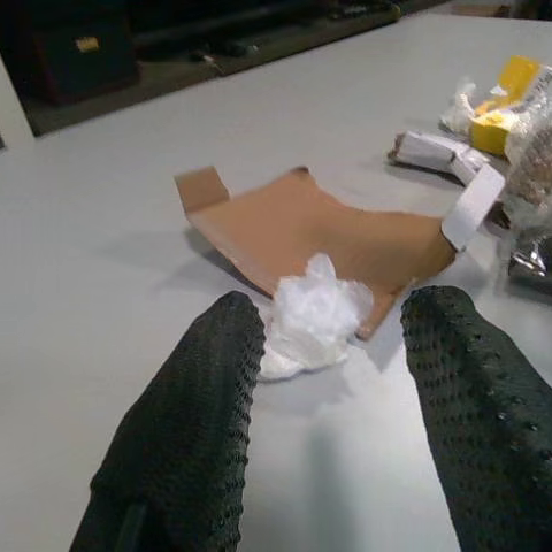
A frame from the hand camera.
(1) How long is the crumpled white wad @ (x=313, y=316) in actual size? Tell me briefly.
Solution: About 6.6 cm.
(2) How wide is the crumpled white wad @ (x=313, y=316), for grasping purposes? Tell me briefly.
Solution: Maybe 4.7 cm.
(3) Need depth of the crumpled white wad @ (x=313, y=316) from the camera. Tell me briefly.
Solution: Somewhere near 24.9 cm.
